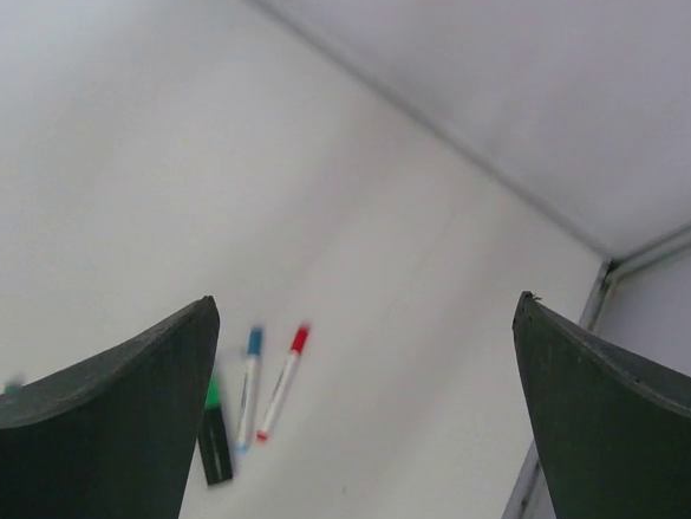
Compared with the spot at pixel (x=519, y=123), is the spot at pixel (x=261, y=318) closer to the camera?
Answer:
yes
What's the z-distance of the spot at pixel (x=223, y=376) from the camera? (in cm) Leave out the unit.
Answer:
52.8
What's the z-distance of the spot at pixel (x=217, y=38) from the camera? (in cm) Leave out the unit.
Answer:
68.2
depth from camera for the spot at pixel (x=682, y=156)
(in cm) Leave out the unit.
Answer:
57.2
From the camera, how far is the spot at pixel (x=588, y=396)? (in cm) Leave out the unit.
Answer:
9.6
